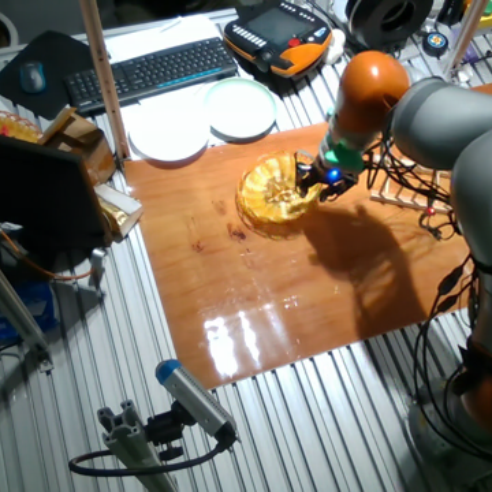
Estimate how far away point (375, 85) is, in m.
1.063
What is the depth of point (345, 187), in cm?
139.3
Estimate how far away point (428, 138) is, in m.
0.928
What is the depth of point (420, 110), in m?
0.939
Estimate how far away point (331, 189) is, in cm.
139.3
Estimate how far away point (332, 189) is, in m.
1.393
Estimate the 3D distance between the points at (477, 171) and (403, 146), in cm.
22.3
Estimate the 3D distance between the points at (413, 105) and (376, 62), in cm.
15.9
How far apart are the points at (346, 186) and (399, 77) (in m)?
0.352
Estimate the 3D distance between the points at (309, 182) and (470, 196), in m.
0.630
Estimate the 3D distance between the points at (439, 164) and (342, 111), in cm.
26.9
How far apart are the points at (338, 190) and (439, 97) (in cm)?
50.9
